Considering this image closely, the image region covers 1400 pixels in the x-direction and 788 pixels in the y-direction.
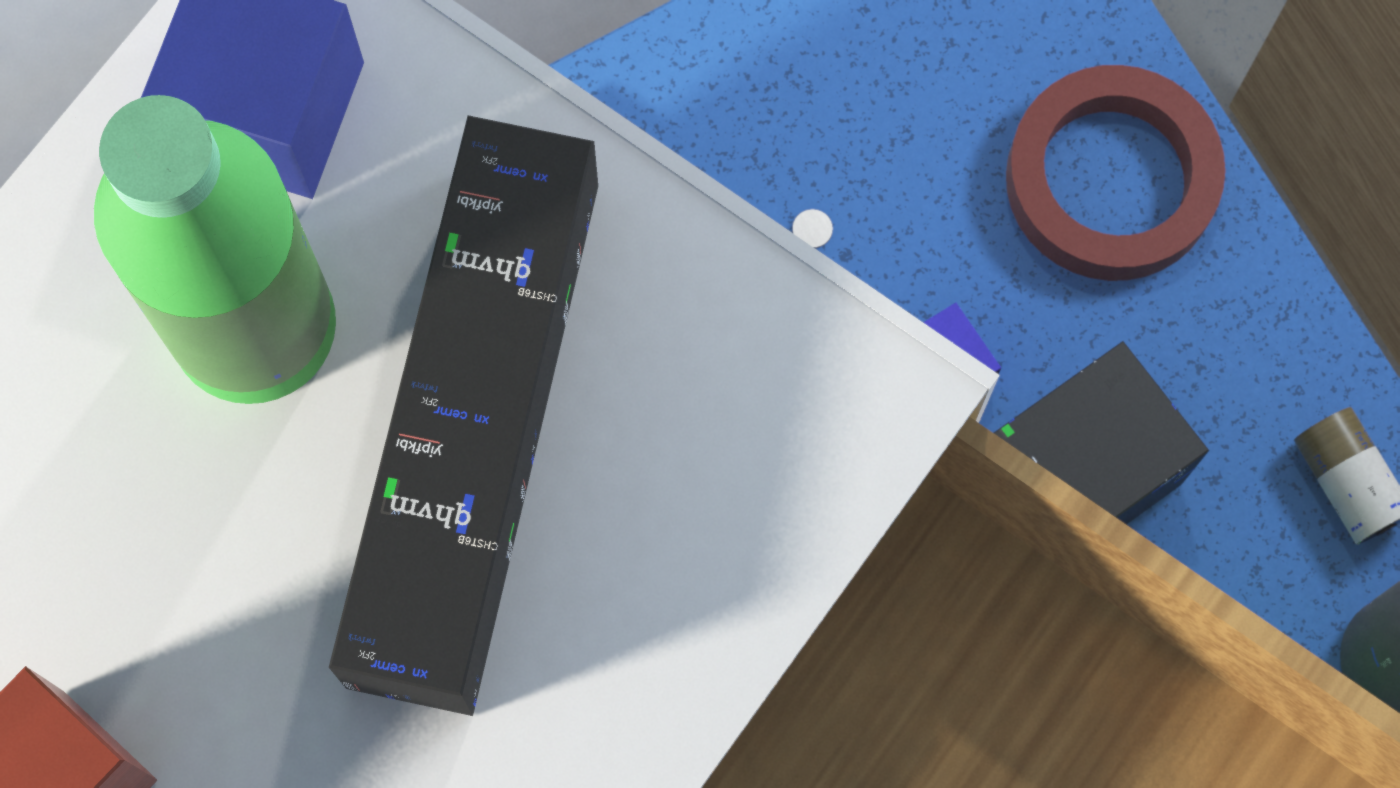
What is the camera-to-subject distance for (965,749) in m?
0.927

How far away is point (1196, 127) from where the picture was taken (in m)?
1.374

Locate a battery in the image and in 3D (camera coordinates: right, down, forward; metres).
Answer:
(1352, 474), at (0.322, 0.040, 1.320)

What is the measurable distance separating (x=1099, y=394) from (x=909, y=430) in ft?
1.450

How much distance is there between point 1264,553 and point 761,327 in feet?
1.806

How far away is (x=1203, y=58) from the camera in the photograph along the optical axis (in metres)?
2.392

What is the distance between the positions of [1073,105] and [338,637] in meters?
0.689

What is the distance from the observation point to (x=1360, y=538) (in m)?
1.322

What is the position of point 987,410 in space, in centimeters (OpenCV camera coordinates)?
(14.6, 0.8, 136.0)

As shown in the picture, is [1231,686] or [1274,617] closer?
[1231,686]

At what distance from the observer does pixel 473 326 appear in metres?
0.823

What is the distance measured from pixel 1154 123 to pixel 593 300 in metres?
0.601

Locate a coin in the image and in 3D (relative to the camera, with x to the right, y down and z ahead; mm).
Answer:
(813, 227), at (59, -86, 1382)

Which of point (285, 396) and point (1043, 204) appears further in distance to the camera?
point (1043, 204)

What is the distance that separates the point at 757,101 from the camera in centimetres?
140.2

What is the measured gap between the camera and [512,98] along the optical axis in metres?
0.889

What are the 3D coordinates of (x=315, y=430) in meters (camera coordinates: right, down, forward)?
(-0.124, 0.012, 0.860)

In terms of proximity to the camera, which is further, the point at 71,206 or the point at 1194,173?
the point at 1194,173

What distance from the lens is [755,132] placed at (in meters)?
1.398
